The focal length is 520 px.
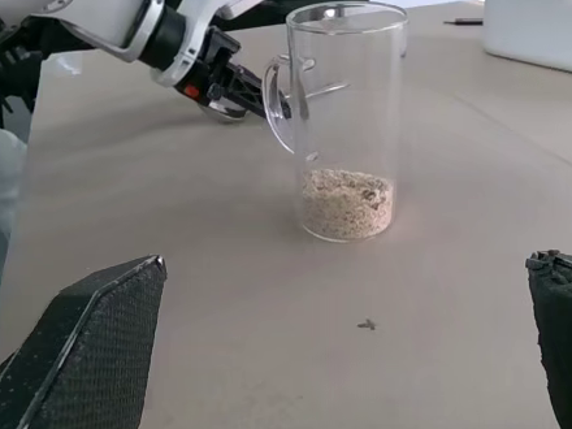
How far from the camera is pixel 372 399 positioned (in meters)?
0.185

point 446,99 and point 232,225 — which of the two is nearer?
point 232,225

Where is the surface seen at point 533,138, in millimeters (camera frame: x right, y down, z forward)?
(181, -55, 371)

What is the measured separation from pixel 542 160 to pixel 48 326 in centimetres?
34.1

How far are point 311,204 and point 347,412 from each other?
0.415 ft

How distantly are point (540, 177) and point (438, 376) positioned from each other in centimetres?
18.4

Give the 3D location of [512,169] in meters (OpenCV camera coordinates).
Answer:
(0.147, -0.029, 0.329)

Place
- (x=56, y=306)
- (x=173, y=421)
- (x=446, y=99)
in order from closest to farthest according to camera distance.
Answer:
1. (x=56, y=306)
2. (x=173, y=421)
3. (x=446, y=99)

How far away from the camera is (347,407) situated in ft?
0.601

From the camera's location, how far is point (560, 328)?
8.4cm

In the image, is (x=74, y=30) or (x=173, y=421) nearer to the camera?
(x=173, y=421)

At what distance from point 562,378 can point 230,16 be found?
1.242ft

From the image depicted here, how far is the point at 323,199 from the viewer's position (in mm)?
276

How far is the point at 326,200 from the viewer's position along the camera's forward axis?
27.5 centimetres

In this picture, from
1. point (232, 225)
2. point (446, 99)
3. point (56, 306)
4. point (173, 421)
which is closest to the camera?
point (56, 306)

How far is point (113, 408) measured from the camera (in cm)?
7.4

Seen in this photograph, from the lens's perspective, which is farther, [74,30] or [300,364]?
[74,30]

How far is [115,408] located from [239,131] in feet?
1.146

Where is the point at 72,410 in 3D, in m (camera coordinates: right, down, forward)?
(-0.026, 0.024, 0.063)

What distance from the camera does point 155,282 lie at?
0.096 m

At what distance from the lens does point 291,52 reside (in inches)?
9.81

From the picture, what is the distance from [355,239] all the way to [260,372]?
0.324 ft

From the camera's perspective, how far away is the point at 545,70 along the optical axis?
0.504 m
